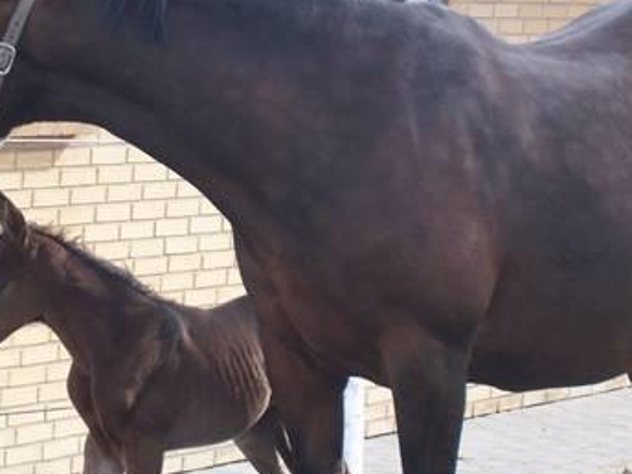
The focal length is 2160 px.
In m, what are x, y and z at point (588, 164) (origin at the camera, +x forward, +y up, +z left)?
(6.28, 0.21, -0.78)

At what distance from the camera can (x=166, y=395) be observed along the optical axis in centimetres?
691

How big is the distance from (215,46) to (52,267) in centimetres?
141

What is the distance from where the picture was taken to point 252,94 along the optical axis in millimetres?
5852

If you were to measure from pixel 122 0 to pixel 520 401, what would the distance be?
28.0 feet

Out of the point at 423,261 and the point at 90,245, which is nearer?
the point at 423,261

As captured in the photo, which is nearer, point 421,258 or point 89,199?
point 421,258

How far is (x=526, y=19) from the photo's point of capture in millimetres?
13721

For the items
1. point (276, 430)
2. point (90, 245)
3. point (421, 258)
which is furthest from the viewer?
point (90, 245)

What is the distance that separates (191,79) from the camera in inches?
230

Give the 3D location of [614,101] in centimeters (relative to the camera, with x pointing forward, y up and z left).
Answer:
(649, 40, -88)

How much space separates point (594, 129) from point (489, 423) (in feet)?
24.1

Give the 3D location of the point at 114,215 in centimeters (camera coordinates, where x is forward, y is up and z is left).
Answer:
(1119, 11, 104)

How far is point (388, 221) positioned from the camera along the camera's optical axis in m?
5.81

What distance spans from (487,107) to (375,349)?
76 centimetres

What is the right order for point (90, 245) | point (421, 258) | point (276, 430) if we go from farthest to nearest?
point (90, 245)
point (276, 430)
point (421, 258)

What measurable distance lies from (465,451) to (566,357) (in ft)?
20.6

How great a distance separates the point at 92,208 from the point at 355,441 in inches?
109

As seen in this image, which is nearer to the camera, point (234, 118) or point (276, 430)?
point (234, 118)

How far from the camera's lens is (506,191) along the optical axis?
6.05 metres

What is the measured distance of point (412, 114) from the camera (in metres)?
5.95

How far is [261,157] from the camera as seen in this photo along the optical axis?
5849mm

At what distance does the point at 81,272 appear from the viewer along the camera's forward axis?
23.1 feet
